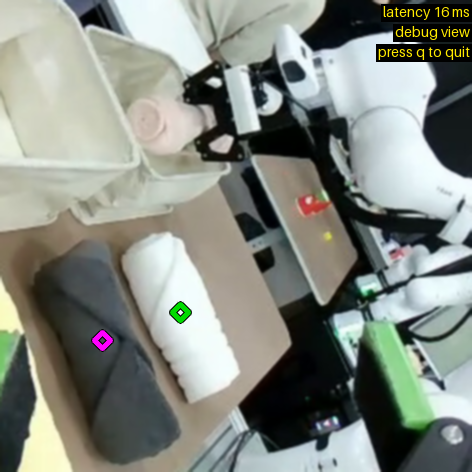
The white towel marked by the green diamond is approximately 8 centimetres in width.
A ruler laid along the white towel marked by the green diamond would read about 21 centimetres.
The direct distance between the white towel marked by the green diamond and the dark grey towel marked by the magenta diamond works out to 18 centimetres.
